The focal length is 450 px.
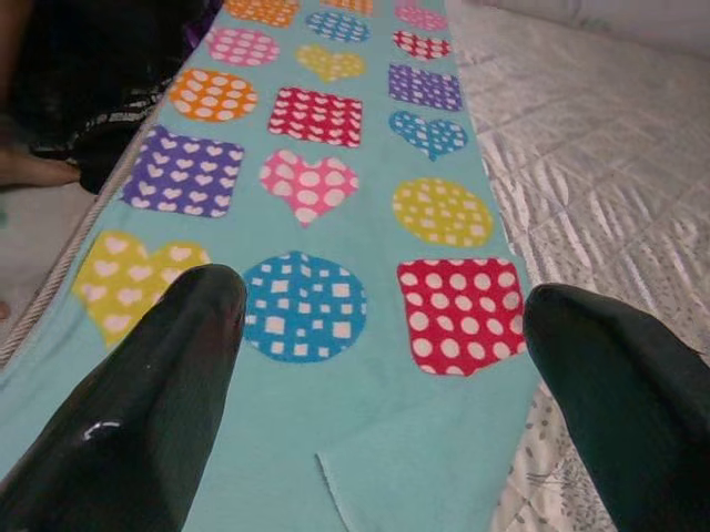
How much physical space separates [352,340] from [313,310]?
0.049 m

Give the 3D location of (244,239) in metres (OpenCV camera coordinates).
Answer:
(-0.121, -0.026, 0.476)

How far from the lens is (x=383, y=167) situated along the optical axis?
613 millimetres

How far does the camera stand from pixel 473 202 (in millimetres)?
601

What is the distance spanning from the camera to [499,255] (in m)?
0.538

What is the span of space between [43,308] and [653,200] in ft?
2.655

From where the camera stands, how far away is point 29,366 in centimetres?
33.9

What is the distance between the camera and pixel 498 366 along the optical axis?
0.422m

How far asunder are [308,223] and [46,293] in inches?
10.13

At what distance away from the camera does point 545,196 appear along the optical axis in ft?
2.130

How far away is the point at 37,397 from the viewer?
32.6cm

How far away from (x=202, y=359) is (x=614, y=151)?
884 mm

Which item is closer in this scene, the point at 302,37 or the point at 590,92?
the point at 302,37

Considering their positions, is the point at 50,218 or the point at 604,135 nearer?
the point at 604,135

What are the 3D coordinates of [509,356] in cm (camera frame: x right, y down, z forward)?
(14.4, 8.8, 43.3)

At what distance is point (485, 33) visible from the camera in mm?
1060

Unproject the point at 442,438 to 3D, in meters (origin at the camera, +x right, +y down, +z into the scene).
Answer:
(0.066, 0.140, 0.362)

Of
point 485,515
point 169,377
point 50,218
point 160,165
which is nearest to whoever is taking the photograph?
point 169,377

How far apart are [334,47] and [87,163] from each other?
23.89 inches

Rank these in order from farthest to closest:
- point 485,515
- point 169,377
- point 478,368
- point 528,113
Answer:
1. point 528,113
2. point 478,368
3. point 485,515
4. point 169,377

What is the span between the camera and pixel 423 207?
1.876 feet

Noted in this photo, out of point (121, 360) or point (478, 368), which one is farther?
point (478, 368)

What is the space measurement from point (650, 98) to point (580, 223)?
1.993 feet
